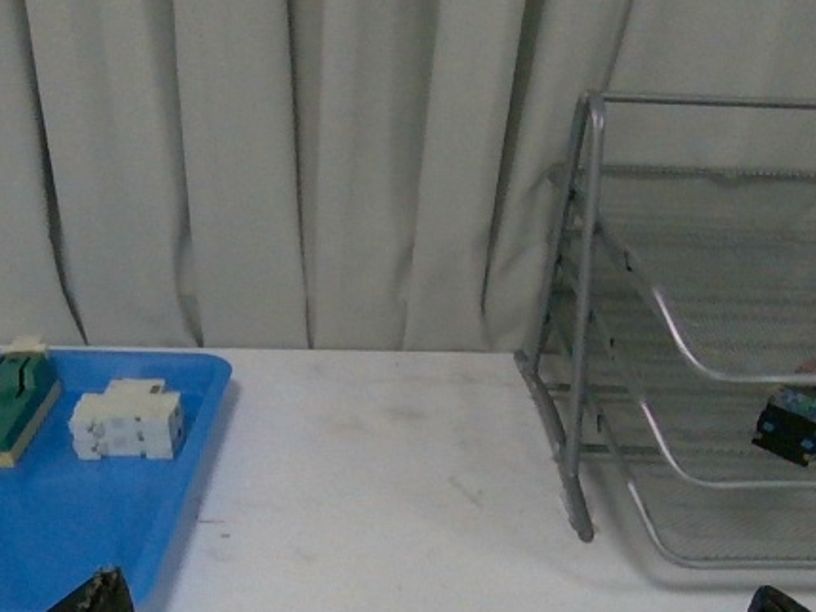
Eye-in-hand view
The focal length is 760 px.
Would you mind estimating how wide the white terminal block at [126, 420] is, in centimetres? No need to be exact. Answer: 8 centimetres.
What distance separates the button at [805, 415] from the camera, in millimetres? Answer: 490 millimetres.
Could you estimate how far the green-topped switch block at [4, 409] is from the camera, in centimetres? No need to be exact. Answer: 59 centimetres.
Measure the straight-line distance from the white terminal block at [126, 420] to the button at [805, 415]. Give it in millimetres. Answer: 475 millimetres.
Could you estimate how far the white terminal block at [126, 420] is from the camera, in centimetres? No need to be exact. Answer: 58 centimetres.
